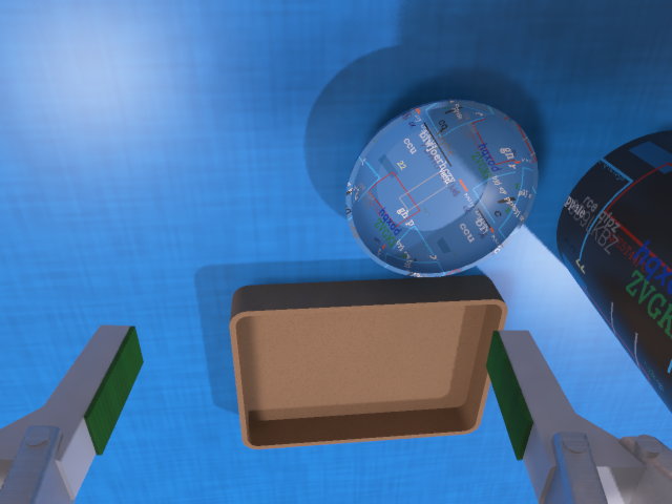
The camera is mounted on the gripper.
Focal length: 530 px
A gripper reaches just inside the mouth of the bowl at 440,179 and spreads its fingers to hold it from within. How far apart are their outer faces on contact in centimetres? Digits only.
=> 8
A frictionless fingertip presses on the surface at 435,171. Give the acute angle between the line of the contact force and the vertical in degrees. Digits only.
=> 0
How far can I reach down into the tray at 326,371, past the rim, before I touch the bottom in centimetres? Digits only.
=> 2
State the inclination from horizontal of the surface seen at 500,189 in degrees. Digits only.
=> 35
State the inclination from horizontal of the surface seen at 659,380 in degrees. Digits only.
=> 88
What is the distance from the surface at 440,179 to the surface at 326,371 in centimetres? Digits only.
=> 14
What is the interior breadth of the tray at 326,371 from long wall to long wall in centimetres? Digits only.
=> 10
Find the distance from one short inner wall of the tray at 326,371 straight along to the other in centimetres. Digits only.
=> 14
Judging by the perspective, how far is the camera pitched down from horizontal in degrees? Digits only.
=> 57
